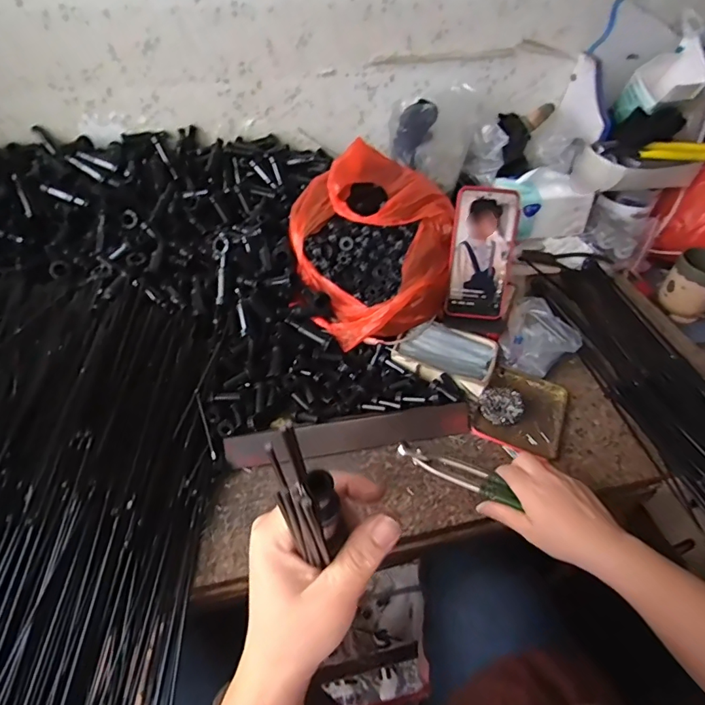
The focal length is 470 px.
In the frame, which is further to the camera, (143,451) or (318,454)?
(318,454)

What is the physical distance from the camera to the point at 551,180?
2.515 feet

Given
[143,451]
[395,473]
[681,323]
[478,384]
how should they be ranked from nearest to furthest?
[143,451], [395,473], [478,384], [681,323]

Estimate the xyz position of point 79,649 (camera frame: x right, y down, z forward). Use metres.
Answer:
(-0.230, 0.249, 0.396)

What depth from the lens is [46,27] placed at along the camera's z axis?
63.8 cm

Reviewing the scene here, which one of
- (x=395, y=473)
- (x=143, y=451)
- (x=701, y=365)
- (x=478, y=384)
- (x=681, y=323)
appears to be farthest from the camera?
(x=681, y=323)

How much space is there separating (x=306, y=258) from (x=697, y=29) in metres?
0.81

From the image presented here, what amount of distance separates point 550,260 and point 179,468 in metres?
0.67

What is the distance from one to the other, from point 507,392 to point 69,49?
30.10 inches

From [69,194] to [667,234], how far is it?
3.370 ft

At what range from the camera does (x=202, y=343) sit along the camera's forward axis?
587 millimetres

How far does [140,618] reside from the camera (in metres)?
0.42

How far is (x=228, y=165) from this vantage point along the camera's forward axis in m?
0.78

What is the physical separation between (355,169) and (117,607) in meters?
0.57

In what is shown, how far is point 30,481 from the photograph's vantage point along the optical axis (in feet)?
1.47

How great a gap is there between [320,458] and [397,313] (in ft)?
0.66

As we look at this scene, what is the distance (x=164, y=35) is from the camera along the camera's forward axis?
0.68 metres

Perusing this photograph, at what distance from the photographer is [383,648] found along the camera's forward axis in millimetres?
1112

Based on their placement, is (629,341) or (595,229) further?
(595,229)

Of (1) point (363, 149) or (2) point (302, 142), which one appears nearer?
(1) point (363, 149)

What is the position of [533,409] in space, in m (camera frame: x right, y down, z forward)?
(0.235, 0.074, 0.609)

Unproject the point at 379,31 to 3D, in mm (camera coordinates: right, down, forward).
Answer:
(43, -507, 743)

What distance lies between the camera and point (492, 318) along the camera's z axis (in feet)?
2.10
